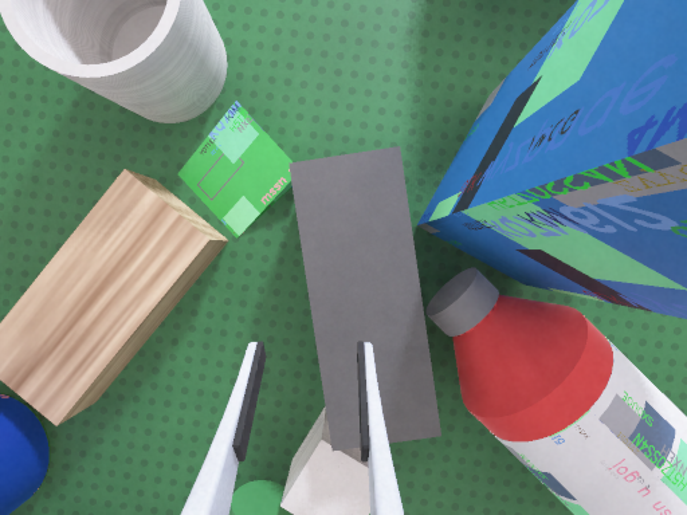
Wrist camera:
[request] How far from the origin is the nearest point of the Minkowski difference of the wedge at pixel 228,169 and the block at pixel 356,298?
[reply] 0.4 cm
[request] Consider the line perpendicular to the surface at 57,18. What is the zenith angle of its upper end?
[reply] 87°
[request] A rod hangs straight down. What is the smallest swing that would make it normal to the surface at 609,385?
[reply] 24°
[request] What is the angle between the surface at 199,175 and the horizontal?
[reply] 16°
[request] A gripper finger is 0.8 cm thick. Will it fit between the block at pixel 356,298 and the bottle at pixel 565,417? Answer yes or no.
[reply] no
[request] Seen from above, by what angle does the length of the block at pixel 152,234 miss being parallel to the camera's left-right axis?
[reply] 50°
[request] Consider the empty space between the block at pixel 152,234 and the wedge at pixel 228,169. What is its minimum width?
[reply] 0.4 cm
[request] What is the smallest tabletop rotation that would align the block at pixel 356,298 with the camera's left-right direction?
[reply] 82°
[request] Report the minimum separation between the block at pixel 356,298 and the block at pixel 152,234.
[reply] 4.5 cm
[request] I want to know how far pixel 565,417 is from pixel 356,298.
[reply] 8.7 cm
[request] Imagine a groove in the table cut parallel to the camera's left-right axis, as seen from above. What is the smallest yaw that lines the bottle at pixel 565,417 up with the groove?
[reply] 45°
